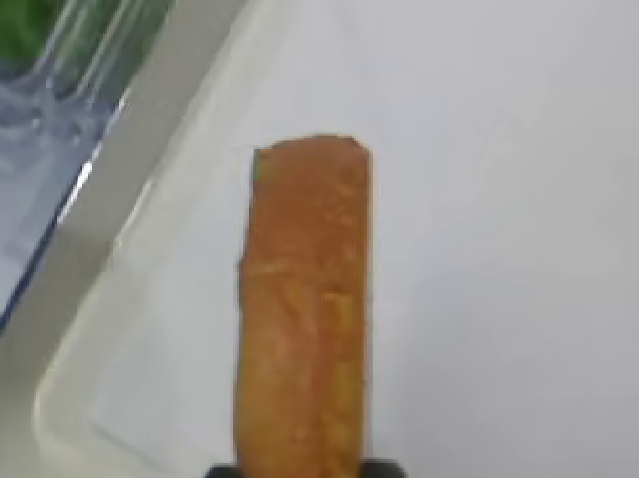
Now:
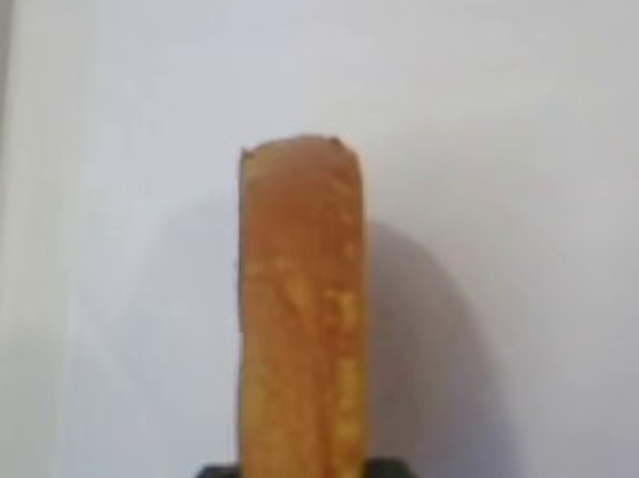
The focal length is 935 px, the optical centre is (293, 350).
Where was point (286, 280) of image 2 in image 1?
moved
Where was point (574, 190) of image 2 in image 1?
out of view
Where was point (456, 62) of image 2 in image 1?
out of view
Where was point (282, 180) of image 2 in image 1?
moved
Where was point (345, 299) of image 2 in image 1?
moved
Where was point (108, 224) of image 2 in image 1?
out of view
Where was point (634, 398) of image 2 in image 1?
out of view
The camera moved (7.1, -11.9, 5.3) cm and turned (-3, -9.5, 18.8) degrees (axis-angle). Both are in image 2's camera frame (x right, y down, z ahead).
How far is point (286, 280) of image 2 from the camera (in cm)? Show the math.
Match in image 1: it moved, so can't triangulate
Depth ≈ 11.1 cm
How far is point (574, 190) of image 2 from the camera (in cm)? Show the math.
Match in image 1: out of view, so can't triangulate
Depth ≈ 17.2 cm
